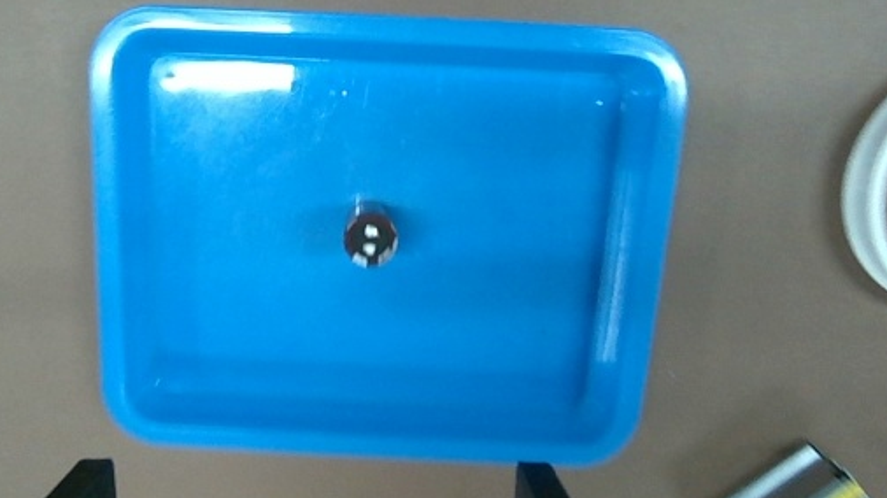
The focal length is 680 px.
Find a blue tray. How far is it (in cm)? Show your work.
Pixel: (514, 148)
Opposite edges: (97, 221), (663, 250)
Span in pixels = √((663 - 97)² + (250 - 221)²) = 567 px
Actual span ≈ 33.0 cm
Depth = focal length · actual span / span in pixels = 680 · 33.0 / 567 = 39.6 cm
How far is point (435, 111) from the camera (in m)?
0.407
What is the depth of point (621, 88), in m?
0.400
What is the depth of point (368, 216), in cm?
37.7
